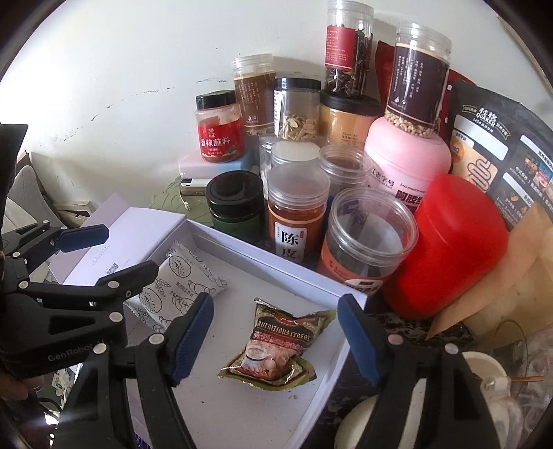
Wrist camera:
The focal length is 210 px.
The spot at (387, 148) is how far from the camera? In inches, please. Roughly 7.2 in.
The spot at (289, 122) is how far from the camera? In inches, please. Roughly 9.2 in.
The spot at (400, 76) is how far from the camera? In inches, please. Roughly 5.2 in.
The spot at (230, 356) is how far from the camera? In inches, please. Roughly 7.7 in.
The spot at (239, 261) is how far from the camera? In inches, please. Roughly 9.8 in.
